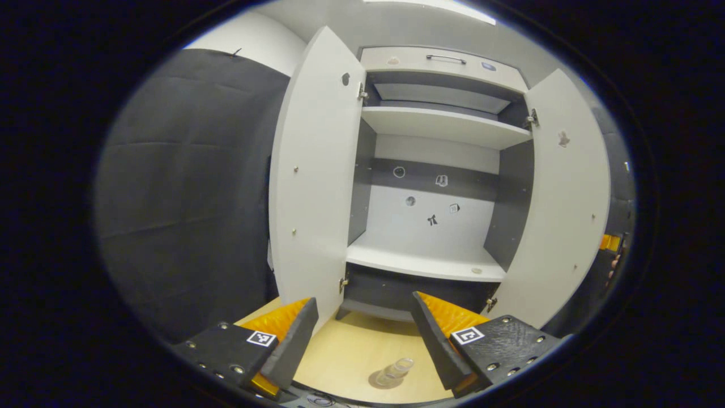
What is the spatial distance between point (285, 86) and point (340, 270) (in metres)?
1.426

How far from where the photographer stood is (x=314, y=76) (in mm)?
213

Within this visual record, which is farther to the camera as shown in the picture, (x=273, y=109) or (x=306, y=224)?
(x=273, y=109)

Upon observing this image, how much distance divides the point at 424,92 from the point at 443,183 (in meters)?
0.415

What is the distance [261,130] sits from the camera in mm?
909

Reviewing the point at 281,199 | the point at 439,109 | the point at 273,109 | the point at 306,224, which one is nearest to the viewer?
the point at 281,199

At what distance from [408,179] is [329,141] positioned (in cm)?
44.5

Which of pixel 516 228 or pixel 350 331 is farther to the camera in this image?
pixel 350 331

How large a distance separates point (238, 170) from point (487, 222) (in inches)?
50.19

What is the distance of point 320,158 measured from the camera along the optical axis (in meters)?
0.306

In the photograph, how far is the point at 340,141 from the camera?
1.190 feet

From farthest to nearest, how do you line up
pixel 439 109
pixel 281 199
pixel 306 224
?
pixel 439 109 > pixel 306 224 > pixel 281 199

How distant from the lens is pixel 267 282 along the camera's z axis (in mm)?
1004

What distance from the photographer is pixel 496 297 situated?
36.0cm

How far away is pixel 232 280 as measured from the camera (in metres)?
0.790

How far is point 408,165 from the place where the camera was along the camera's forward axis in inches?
26.84

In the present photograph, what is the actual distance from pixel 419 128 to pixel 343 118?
0.332 meters

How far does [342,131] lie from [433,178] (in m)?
0.448

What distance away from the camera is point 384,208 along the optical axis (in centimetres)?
73.8

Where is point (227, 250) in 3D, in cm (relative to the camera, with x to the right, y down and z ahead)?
(-75.5, 27.1, 77.6)

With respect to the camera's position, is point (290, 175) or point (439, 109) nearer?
point (290, 175)

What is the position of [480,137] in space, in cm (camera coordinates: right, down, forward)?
(41.6, -28.1, 49.6)

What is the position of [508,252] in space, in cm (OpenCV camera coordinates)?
(45.7, 15.8, 41.3)
